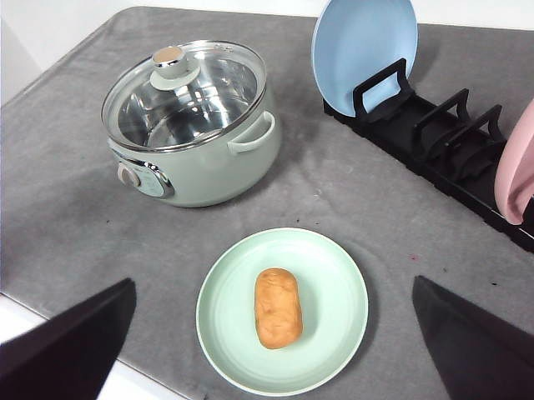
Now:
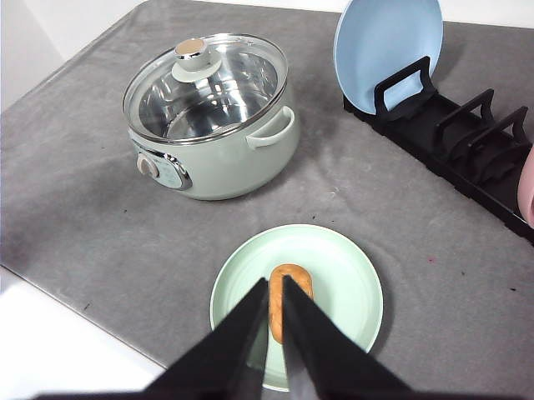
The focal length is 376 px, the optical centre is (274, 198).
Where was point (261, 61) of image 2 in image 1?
[240, 67]
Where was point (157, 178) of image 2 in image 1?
[138, 187]
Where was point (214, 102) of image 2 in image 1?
[195, 109]
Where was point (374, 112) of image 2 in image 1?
[353, 115]
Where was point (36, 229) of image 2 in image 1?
[16, 243]
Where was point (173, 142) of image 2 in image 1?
[154, 150]
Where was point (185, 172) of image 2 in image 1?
[167, 180]
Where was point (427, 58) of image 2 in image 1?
[403, 60]
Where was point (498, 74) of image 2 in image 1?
[473, 74]
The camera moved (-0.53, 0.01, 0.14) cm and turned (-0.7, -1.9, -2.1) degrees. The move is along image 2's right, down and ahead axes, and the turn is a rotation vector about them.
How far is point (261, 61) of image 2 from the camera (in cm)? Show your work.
Same point in image 1: (240, 67)
Lens distortion: small
With the camera's turn undone = (240, 67) rotated by (0.7, 1.9, 2.1) degrees = (257, 61)
Parallax in x = 257 − 261 = -4 px, too small to triangulate
Depth by eye ≈ 56.5 cm
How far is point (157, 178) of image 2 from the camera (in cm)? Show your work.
Same point in image 1: (138, 187)
Lens distortion: small
With the camera's turn undone = (138, 187) rotated by (0.7, 1.9, 2.1) degrees = (152, 178)
Parallax in x = 152 − 157 = -5 px, too small to triangulate
Depth by eye ≈ 52.7 cm
